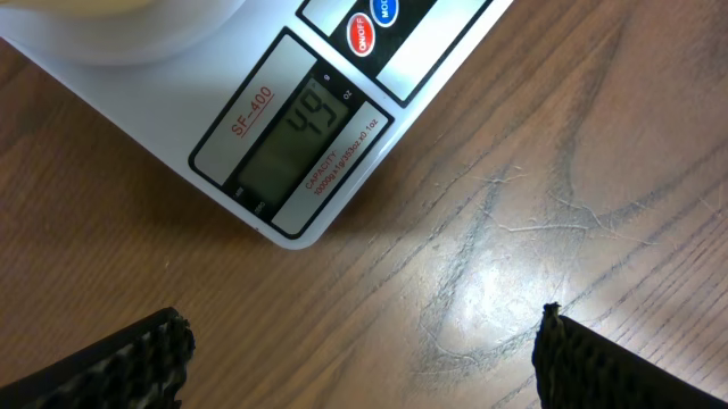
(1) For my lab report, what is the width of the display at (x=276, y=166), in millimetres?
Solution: roughly 20 mm
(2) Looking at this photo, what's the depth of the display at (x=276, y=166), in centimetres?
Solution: 15.3 cm.
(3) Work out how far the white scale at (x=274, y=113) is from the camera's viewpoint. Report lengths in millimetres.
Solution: Around 149 mm.
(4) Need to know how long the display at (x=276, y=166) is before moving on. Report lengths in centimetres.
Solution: 5.2 cm, roughly.
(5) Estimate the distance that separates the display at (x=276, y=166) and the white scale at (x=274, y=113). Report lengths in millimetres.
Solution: 22 mm
